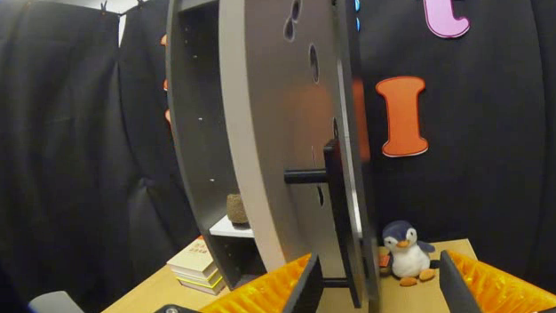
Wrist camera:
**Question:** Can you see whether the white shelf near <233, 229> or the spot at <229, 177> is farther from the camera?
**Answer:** spot at <229, 177>

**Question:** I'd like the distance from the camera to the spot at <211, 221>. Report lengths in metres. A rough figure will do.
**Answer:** 0.66

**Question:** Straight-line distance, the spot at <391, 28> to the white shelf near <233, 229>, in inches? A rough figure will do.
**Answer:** 31

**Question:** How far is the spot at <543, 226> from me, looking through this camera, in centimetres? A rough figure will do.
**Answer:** 71

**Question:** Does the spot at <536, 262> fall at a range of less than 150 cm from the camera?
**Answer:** Yes.

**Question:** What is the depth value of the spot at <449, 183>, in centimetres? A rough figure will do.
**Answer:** 79

